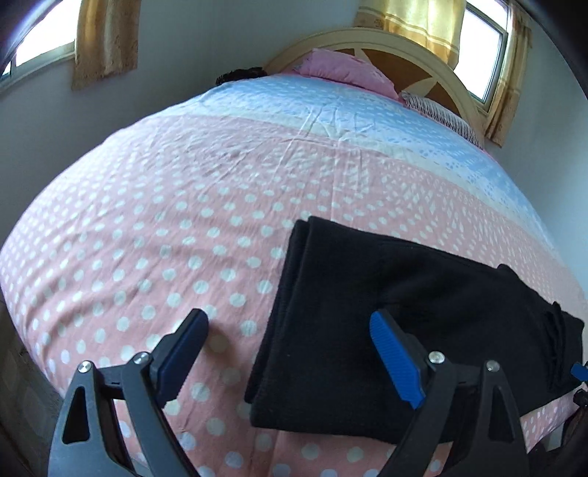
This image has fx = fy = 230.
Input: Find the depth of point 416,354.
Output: 6.9 cm
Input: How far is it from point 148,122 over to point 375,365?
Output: 46.0 cm
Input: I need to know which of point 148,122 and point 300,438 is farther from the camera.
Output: point 148,122
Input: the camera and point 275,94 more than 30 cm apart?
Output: yep
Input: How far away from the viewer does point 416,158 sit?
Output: 34.1 cm
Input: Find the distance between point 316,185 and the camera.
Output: 21.6 cm
